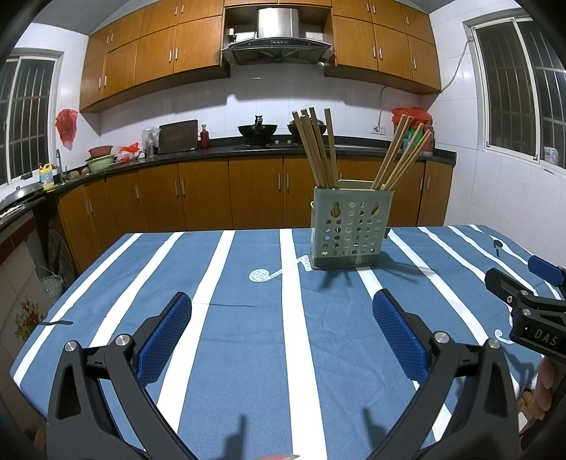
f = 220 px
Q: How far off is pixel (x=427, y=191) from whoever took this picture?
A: Pixel (x=427, y=191) sits about 159.5cm away.
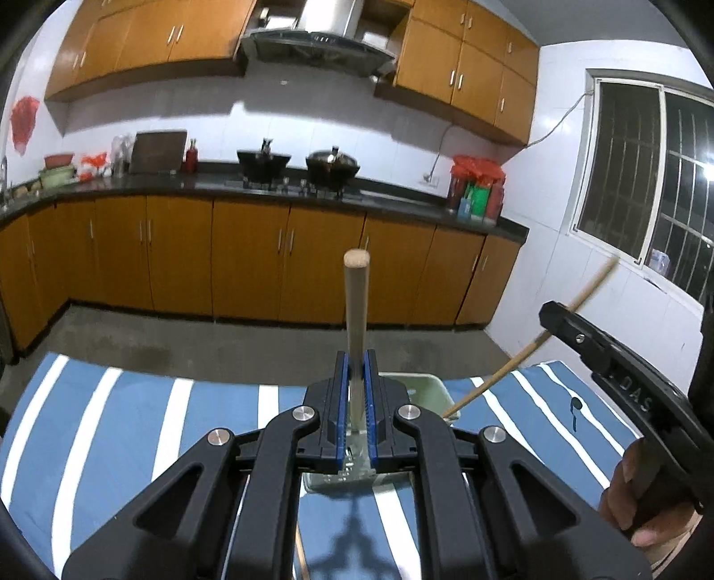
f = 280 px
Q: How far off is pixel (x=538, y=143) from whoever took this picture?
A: Pixel (x=538, y=143) sits about 148.7cm away.
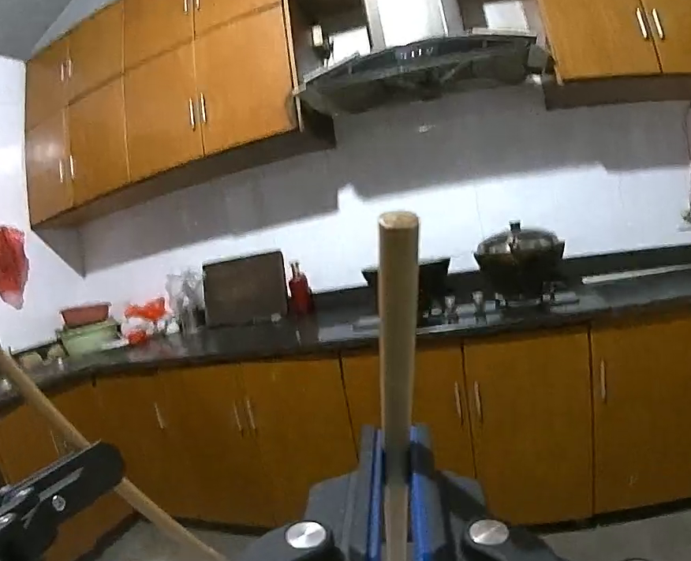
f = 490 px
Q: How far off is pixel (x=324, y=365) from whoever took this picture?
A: Pixel (x=324, y=365) sits about 153.6cm away.
